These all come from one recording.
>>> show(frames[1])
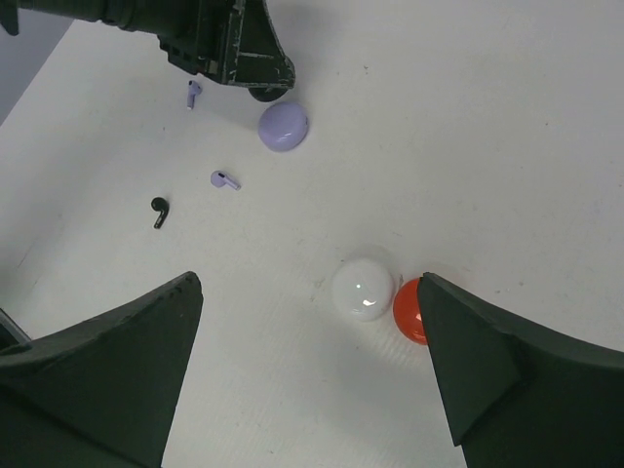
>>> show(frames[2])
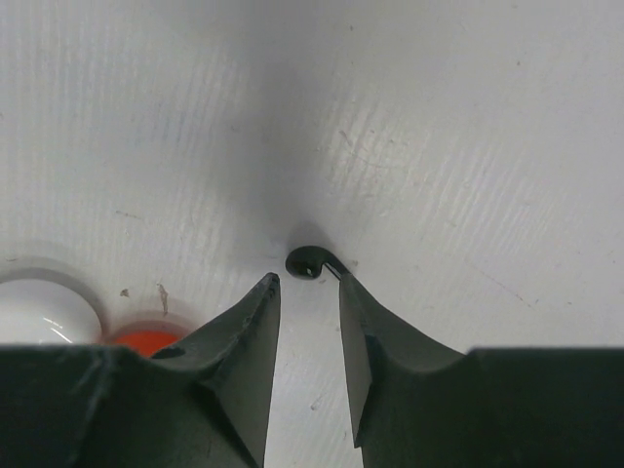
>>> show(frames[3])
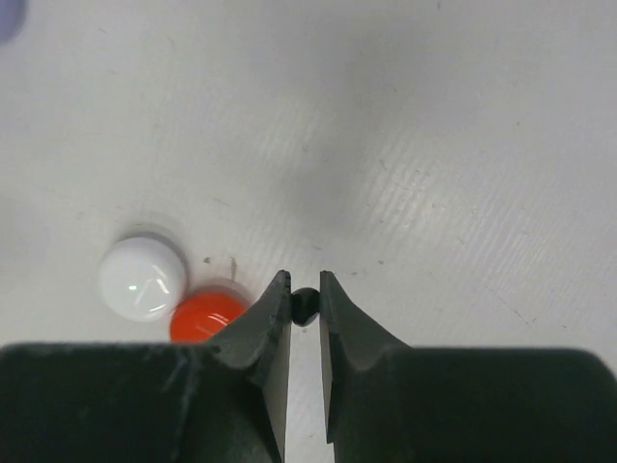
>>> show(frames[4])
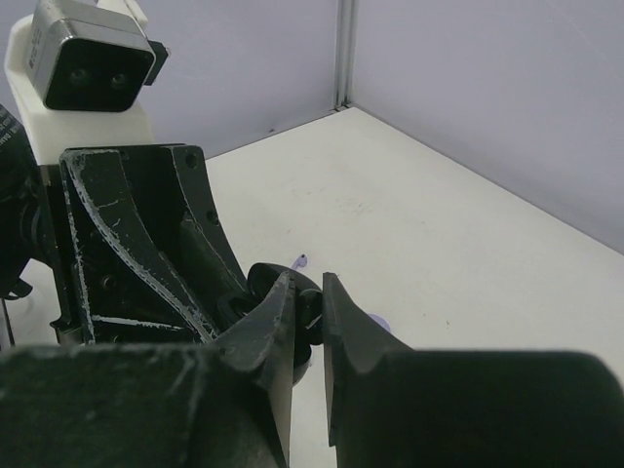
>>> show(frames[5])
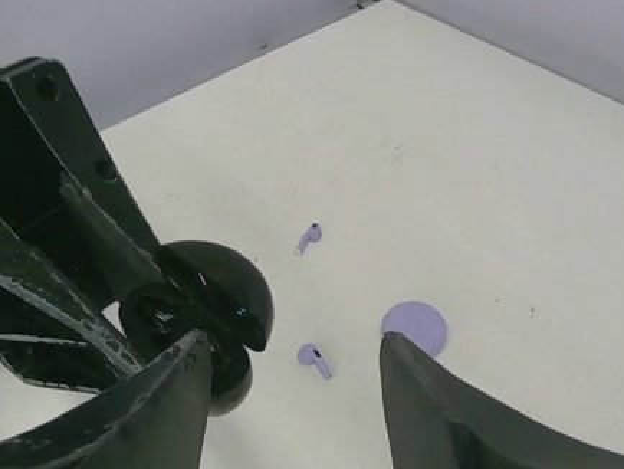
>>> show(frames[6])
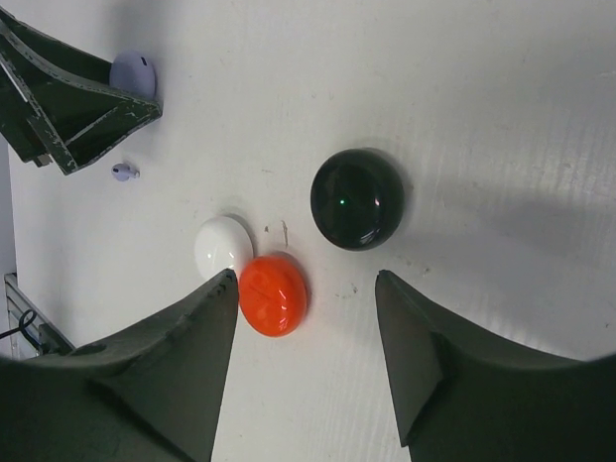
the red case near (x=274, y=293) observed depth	22.0 cm.
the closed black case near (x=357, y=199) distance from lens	17.6 cm.
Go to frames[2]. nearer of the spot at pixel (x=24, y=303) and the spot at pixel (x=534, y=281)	The spot at pixel (x=24, y=303).
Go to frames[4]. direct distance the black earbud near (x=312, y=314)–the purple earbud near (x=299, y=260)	36.6 cm.
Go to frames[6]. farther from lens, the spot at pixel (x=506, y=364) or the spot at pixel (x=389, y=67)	The spot at pixel (x=389, y=67).
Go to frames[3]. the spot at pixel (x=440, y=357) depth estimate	3.4 cm.
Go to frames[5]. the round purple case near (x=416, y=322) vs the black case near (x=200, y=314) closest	The black case.
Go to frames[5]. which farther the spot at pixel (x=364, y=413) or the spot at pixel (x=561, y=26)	The spot at pixel (x=561, y=26).
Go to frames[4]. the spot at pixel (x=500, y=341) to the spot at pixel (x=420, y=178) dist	31.3 cm.
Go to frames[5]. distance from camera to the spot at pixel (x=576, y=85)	64.5 cm.
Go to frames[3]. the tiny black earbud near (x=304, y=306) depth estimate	14.1 cm.
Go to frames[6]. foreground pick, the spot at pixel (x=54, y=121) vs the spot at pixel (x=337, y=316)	The spot at pixel (x=337, y=316).
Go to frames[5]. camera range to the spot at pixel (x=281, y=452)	37.7 cm.
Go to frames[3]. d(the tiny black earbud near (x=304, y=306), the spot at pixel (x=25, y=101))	19.0 cm.
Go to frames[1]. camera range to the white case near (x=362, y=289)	29.6 cm.
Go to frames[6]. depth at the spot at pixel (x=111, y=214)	39.1 cm.
